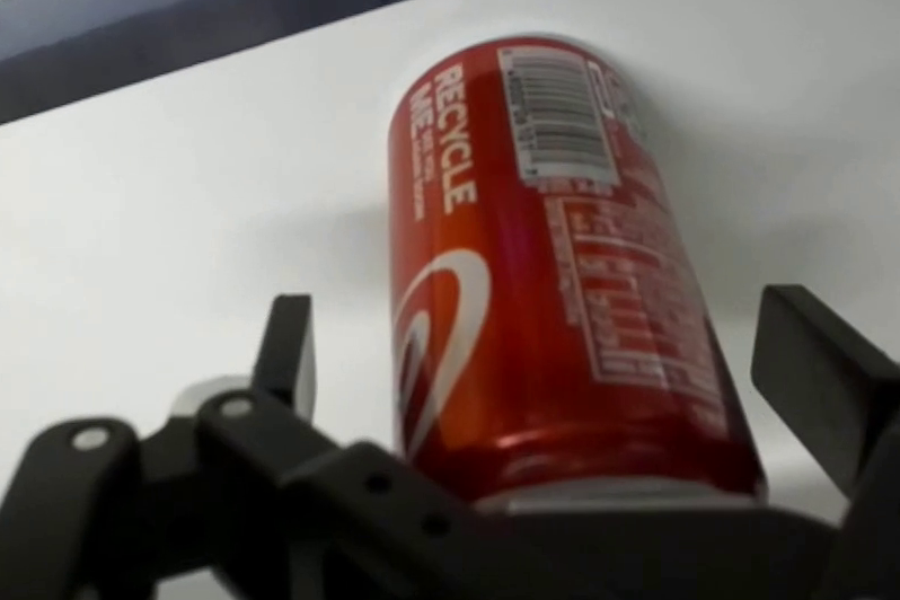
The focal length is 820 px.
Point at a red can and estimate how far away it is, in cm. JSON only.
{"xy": [565, 386], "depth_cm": 11.7}
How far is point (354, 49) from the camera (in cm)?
17.6
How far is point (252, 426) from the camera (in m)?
0.11
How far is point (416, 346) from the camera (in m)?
0.14
